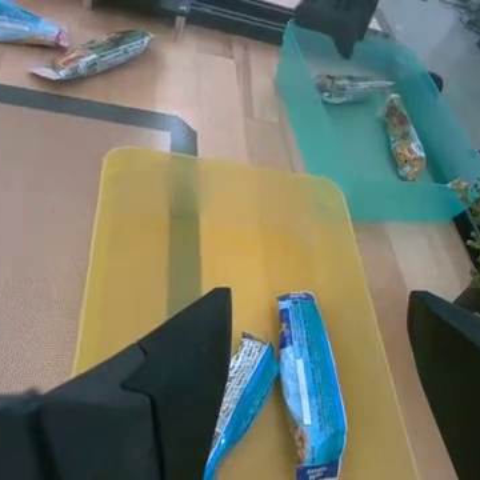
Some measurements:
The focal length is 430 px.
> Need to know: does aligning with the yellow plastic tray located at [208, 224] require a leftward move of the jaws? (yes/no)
yes
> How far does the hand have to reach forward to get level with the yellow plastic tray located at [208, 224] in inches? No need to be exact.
10 inches
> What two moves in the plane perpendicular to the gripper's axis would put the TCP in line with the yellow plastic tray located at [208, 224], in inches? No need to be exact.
3 inches left; 3 inches down
